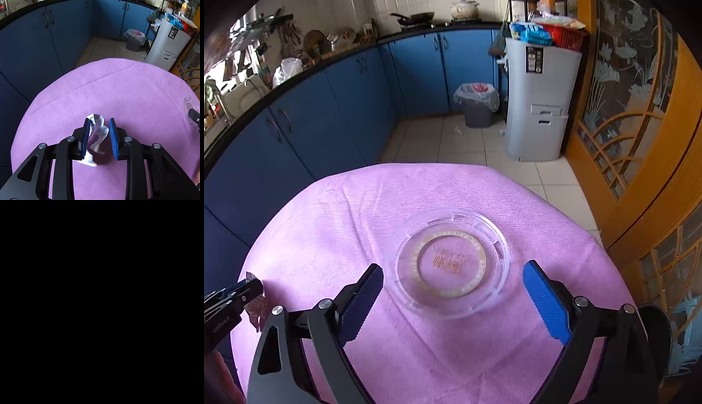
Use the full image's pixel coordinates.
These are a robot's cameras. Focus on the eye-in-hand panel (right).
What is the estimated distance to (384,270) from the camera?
137 millimetres

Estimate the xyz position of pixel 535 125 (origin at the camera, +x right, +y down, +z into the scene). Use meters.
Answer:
(0.431, -0.445, 0.859)

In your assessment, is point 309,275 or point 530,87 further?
point 530,87

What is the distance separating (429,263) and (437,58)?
1447 mm

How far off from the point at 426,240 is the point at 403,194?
5.8 cm

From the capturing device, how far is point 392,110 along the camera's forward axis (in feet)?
4.378

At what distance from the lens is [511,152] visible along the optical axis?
105.4 centimetres

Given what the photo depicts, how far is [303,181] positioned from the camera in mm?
542

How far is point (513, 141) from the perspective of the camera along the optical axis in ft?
3.268

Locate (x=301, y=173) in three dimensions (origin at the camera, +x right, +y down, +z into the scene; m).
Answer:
(-0.556, -0.135, 0.530)

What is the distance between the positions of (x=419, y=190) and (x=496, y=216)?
0.077 m

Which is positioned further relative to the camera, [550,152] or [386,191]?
[550,152]

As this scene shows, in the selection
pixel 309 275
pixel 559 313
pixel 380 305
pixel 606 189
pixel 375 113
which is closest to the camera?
pixel 559 313

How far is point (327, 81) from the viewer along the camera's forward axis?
1.860 ft

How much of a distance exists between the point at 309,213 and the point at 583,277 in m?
0.295

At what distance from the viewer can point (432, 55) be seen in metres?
1.022

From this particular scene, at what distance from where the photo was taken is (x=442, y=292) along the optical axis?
0.122m
